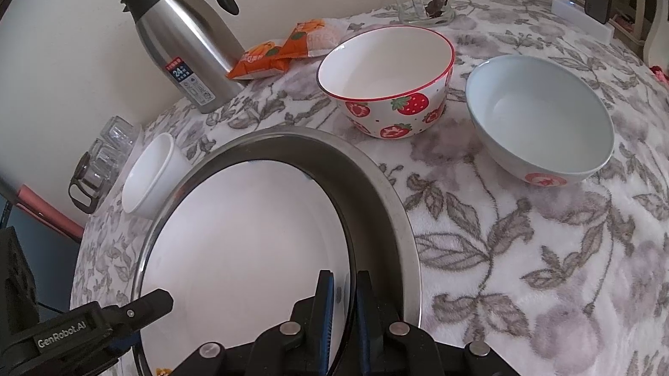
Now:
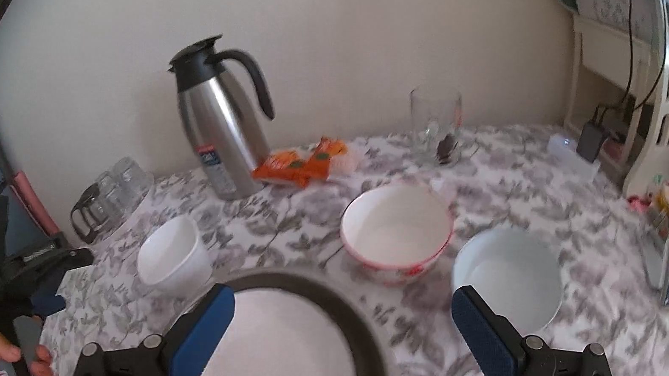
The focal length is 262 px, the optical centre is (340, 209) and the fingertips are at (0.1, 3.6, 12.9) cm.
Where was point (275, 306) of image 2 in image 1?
[247, 181]
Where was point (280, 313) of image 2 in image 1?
[254, 187]
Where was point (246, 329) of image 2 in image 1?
[222, 218]
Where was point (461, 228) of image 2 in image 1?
[468, 71]
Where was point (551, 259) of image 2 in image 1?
[591, 94]
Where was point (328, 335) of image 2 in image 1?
[309, 193]
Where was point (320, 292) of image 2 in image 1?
[295, 147]
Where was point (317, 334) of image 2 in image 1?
[298, 197]
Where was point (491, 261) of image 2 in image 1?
[516, 95]
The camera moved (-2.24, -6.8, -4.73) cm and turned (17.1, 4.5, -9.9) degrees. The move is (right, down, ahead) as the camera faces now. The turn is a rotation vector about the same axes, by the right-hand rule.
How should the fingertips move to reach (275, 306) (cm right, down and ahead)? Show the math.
In image 1: (247, 181)
Lens distortion: too large to triangulate
Depth by eye ≈ 22.2 cm
Right of the camera ≈ -6.0 cm
Down from the camera ≈ 8.9 cm
From the fingertips = (right, down, depth) - fingertips = (-6.0, 8.9, 22.2) - (0.1, 3.6, 12.9) = (-6.1, 5.3, 9.3) cm
Between the fingers? no
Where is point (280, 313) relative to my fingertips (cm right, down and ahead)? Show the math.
In image 1: (254, 187)
Lens distortion: too large to triangulate
Depth by eye ≈ 21.8 cm
Right of the camera ≈ -5.4 cm
Down from the camera ≈ 9.4 cm
From the fingertips = (right, down, depth) - fingertips = (-5.4, 9.4, 21.8) - (0.1, 3.6, 12.9) = (-5.5, 5.8, 8.9) cm
Between the fingers? no
